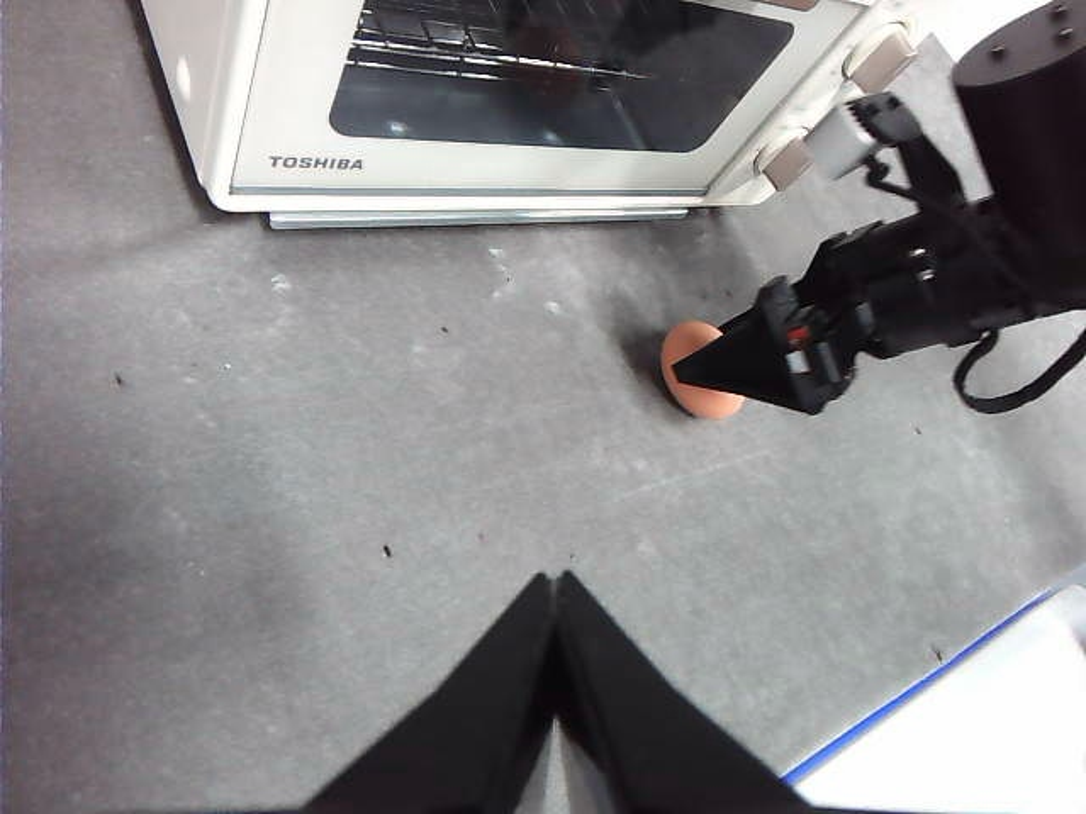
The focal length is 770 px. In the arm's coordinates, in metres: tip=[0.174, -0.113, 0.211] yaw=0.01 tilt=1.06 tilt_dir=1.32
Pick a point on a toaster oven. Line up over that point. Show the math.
Toaster oven: at (330, 111)
Going straight down, the gripper lands at: (323, 809)
Offset right in the picture ≈ -0.058 m
Offset up in the picture ≈ 0.234 m
Picture right, in the arm's axes = (cos(yaw), sin(yaw)) = (cos(0.01), sin(0.01)) = (1.000, 0.010)
Picture up, in the arm's axes = (-sin(yaw), cos(yaw)) = (-0.010, 1.000)
Move = offset right · picture right + offset up · picture up = -0.058 · (1.000, 0.010) + 0.234 · (-0.010, 1.000) = (-0.060, 0.233) m
Target = tip + move = (0.174, -0.113) + (-0.060, 0.233) = (0.114, 0.120) m
Length of the move = √((-0.060)² + 0.233²) = 0.241 m
Lined up to begin with (within 0.02 m)? 0.241 ≥ 0.02, so no
